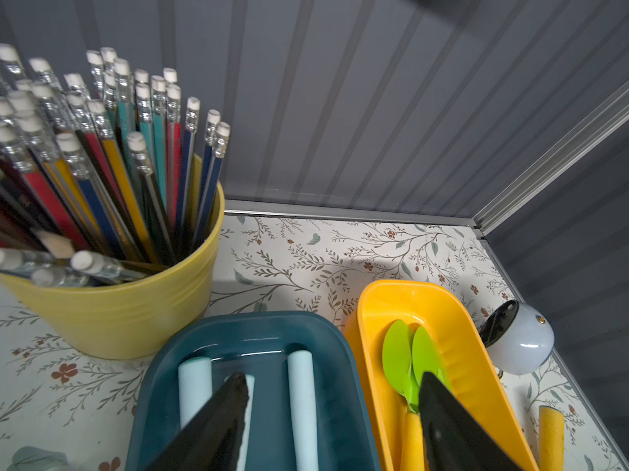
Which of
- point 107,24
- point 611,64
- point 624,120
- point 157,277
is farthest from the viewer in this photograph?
point 624,120

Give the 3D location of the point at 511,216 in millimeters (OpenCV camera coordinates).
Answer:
(449, -39, 573)

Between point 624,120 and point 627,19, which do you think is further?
point 624,120

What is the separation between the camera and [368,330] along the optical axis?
33.0cm

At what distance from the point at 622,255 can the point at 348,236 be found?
18.18 inches

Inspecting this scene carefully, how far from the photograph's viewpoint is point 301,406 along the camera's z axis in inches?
9.60

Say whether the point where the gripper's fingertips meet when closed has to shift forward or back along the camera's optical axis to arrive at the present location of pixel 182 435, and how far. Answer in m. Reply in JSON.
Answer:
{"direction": "back", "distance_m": 0.027}

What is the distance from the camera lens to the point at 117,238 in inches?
6.31

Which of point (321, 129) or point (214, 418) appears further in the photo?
point (321, 129)

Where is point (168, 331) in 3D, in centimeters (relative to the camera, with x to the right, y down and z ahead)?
(-10.4, 6.5, 19.7)

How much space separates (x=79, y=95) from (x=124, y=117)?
20mm

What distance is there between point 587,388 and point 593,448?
14.6cm

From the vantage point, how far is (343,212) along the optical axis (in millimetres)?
468

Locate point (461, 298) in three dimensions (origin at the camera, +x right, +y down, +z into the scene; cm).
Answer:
(24.8, 9.9, 42.8)

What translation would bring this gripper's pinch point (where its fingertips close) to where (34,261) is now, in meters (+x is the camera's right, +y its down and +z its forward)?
(-0.112, -0.041, 0.013)

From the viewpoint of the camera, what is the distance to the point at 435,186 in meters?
0.50

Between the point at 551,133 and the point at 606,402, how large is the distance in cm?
45.2

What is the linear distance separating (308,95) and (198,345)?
10.66 inches

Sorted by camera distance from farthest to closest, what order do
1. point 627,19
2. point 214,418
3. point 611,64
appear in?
point 611,64 → point 627,19 → point 214,418

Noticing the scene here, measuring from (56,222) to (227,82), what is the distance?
205mm

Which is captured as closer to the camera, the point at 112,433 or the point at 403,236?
the point at 112,433

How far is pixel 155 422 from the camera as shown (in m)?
0.19

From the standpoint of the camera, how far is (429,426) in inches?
3.22

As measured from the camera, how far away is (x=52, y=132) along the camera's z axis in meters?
0.12

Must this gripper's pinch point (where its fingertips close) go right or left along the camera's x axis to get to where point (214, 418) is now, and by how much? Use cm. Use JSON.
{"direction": "left", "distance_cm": 3.3}

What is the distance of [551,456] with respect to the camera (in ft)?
0.94

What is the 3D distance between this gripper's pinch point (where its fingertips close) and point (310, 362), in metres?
0.19
